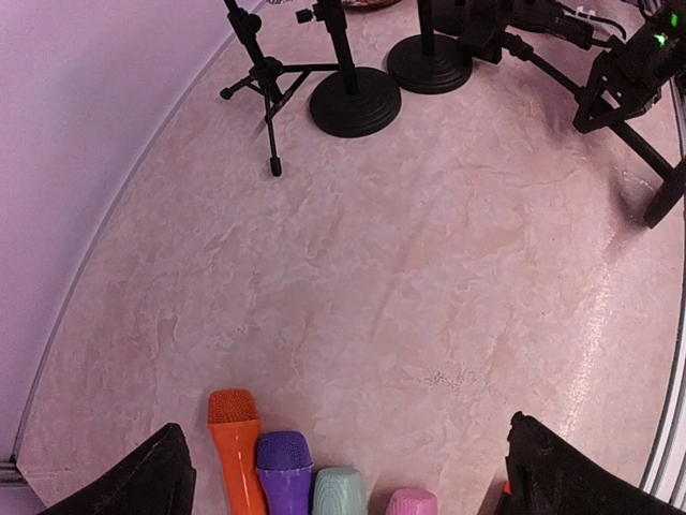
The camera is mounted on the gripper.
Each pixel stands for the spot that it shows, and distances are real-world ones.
straight-line distance point 133,89 to point 70,206: 7.6 inches
line length point 614,81 to point 280,476: 18.0 inches
point 600,367 camera distance: 11.0 inches
